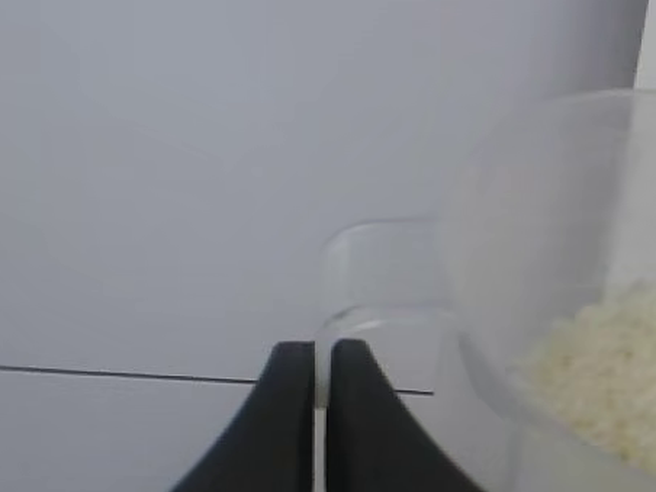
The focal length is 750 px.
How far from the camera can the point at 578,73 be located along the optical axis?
1.668 ft

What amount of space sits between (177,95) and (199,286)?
0.401ft

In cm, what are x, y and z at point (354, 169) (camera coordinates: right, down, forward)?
(1.8, -5.0, 48.8)

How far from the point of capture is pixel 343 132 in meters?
0.48

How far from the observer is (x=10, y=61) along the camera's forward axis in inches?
17.06

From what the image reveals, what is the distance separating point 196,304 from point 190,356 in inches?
1.39

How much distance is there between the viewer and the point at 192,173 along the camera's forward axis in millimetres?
468

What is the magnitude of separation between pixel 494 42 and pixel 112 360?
322 mm

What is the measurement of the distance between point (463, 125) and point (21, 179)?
0.28m

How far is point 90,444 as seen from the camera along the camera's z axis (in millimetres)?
489

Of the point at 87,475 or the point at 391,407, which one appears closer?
the point at 391,407

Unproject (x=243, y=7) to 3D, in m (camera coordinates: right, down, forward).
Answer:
(-0.052, -0.145, 0.453)

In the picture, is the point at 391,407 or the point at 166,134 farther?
the point at 166,134

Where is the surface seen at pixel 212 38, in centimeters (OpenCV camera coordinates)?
(-7.0, -12.6, 45.2)

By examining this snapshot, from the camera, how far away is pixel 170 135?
460mm

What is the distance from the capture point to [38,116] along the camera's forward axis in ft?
1.45

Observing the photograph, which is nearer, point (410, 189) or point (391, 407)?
point (391, 407)

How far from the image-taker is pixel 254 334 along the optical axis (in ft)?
1.64

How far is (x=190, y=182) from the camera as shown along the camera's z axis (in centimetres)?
46.8

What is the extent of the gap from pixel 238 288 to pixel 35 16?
203 mm

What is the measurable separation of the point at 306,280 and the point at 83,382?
0.16 meters
